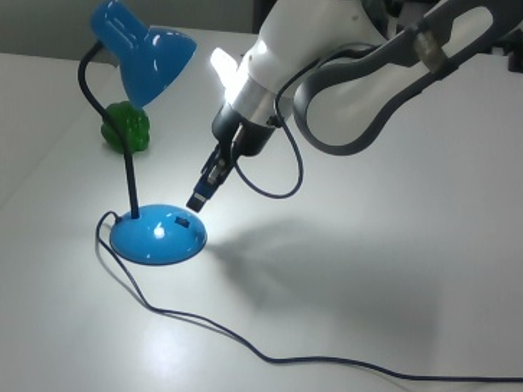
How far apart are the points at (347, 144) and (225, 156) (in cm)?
20.3
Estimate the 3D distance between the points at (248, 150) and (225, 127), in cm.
4.2
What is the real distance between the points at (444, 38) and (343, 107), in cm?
11.9
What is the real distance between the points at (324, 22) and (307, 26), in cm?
1.9
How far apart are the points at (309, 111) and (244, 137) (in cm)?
15.6
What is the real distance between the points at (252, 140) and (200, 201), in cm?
13.3
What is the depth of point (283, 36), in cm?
100.0
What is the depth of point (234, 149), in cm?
110.6
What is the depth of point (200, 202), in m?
1.194
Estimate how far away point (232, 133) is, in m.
1.095
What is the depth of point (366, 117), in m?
0.927
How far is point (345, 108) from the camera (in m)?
0.926
